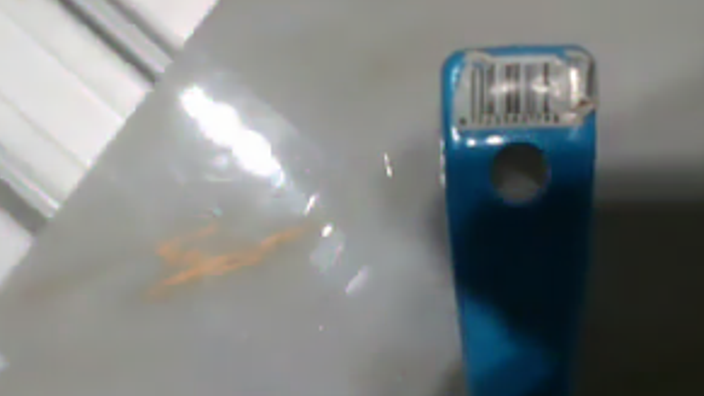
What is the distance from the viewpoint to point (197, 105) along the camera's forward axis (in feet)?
0.84

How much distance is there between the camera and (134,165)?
0.837 feet

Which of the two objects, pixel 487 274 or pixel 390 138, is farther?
pixel 390 138

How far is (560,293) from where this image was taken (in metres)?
0.14

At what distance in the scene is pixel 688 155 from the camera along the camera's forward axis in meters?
0.26

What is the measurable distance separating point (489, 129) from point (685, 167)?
14.4cm

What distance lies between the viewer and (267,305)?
0.837ft

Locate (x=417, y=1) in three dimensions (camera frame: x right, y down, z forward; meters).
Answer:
(0.015, -0.046, 0.259)

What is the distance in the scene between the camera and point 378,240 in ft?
0.84

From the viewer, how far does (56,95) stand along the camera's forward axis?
255 millimetres

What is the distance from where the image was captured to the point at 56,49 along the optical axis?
0.838 ft

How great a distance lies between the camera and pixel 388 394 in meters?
0.26

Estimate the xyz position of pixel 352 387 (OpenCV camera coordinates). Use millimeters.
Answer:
(0, 45, 256)

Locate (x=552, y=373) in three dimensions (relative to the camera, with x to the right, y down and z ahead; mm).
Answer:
(26, 23, 142)

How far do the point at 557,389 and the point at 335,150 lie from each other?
0.12 meters

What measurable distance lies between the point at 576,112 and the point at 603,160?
0.441ft

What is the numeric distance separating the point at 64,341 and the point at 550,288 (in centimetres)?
15.0

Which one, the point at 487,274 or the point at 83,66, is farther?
the point at 83,66

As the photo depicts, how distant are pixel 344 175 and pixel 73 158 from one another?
0.06m

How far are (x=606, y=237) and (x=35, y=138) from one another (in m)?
0.14
